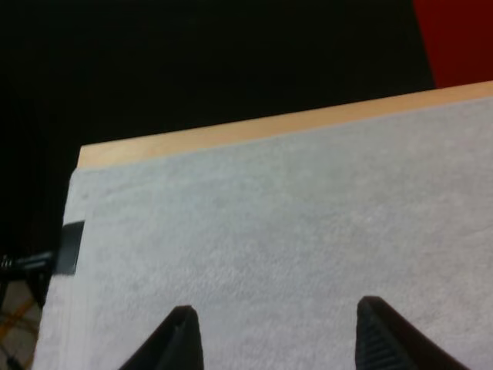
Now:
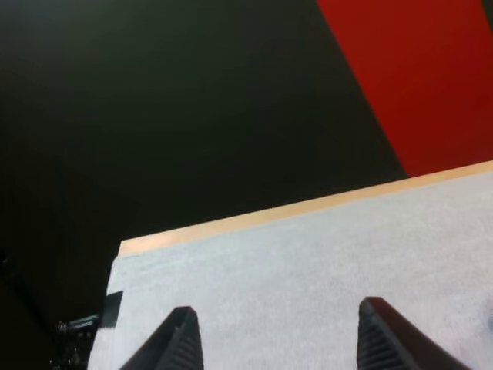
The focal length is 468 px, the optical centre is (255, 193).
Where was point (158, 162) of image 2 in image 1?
[126, 35]
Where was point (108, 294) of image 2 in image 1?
[65, 223]
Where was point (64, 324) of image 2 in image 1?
[9, 262]
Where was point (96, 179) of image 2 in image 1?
[48, 54]
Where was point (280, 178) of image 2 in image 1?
[279, 63]
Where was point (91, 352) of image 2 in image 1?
[43, 308]
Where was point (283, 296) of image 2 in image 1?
[291, 248]
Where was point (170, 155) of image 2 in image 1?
[142, 26]
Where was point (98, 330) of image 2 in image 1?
[53, 277]
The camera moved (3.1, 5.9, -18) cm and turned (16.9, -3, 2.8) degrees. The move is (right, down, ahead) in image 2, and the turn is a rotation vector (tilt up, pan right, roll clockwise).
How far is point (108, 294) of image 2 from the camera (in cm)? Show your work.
Same point in image 1: (65, 223)
Lens distortion: small
Without the rotation = (65, 223) rotated by (-16.9, 3, -2.8) degrees = (87, 376)
Parallax in y = 376 - 294 = 82 px
Pixels from centre = 376 - 193 = 183 px
Depth = (focal length * move down - pixels from centre * move ahead) / parallax = (468 * 5.9 - 183 * (-18)) / 82 = (2761.2 - (-3294)) / 82 = 6055.2 / 82 = 73.8 cm
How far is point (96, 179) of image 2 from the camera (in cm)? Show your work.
Same point in image 1: (48, 54)
Lens distortion: small
Without the rotation = (48, 54) rotated by (-16.9, 3, -2.8) degrees = (81, 206)
Parallax in y = 206 - 179 = 27 px
Pixels from centre = 206 - 193 = 13 px
Depth = (focal length * move down - pixels from centre * move ahead) / parallax = (468 * 5.9 - 13 * (-18)) / 27 = (2761.2 - (-234)) / 27 = 2995.2 / 27 = 110.9 cm
